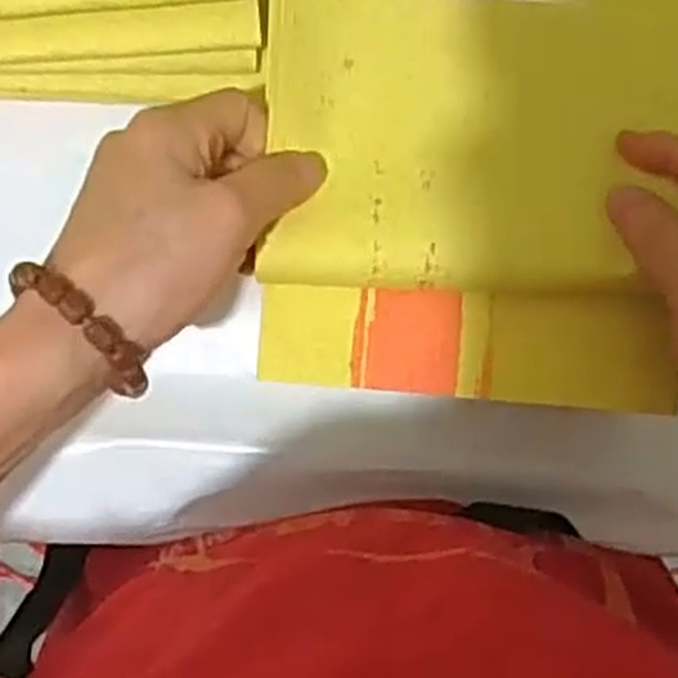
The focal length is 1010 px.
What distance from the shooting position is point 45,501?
0.441 m

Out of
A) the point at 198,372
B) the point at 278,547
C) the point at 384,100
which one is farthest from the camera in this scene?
the point at 198,372

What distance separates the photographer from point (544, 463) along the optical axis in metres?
0.444

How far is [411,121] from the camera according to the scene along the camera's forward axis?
36.5cm

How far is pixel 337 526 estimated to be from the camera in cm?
34.2

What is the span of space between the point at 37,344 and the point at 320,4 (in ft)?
0.538

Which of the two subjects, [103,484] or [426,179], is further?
[103,484]

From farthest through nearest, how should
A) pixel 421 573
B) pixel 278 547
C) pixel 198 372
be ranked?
pixel 198 372
pixel 278 547
pixel 421 573

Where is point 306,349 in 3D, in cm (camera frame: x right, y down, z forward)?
(-1.1, 0.4, 37.0)

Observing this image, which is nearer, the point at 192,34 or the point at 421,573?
the point at 421,573

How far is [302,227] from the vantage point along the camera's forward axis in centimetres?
35.5

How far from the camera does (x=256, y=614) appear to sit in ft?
0.933

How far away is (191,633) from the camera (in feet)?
0.942

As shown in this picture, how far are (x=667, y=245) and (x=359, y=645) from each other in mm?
170

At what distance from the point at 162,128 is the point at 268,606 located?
0.490 feet

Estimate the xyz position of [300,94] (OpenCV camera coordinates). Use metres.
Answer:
(-0.014, -0.088, 0.362)

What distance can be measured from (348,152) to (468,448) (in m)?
0.153

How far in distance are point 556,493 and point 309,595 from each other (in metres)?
0.188

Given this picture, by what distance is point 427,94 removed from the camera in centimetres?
36.7

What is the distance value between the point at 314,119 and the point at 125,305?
4.13 inches

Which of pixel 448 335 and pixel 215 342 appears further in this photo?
pixel 215 342

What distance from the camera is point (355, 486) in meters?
0.454

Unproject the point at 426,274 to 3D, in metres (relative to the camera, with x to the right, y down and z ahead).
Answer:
(0.031, -0.023, 0.355)
